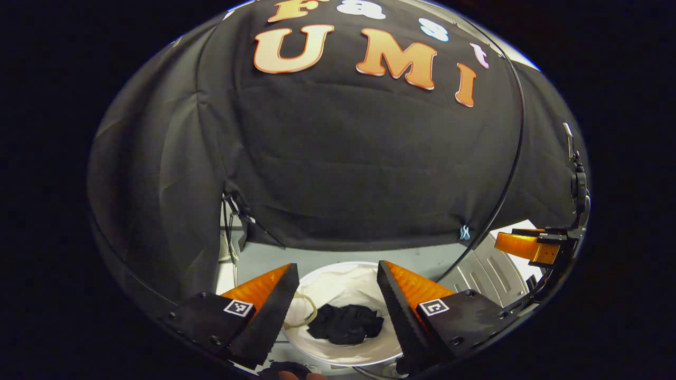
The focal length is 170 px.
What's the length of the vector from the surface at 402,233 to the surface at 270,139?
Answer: From the surface at 402,233 to the surface at 270,139 it is 38.2 inches.
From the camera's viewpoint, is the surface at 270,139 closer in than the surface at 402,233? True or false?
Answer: True
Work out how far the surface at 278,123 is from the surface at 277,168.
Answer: The surface at 278,123 and the surface at 277,168 are 9.2 inches apart.
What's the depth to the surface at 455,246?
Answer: The camera sees the surface at 455,246 at a depth of 41.7 inches.
